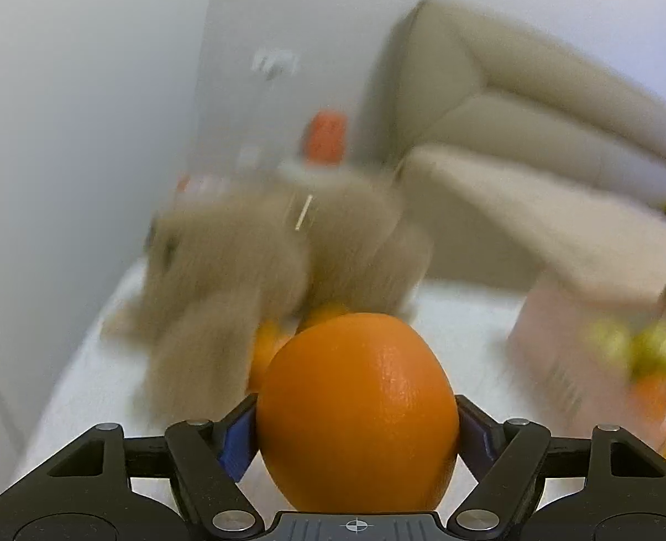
Prompt: Is the camera more than 20cm away from point column 19, row 433?
[A] Yes
[B] No
Response: [A] Yes

Prompt: Point column 38, row 122 and point column 43, row 395: which of them is farther from the lens?
[A] point column 38, row 122
[B] point column 43, row 395
Response: [B] point column 43, row 395

Prompt: Depth check: is point column 424, row 305 in front of point column 393, row 24 from the camera's point of view?
[A] No
[B] Yes
Response: [B] Yes

Prompt: Say whether point column 391, row 110 sits closer to the lens than point column 165, row 469 does.
[A] No
[B] Yes
Response: [A] No

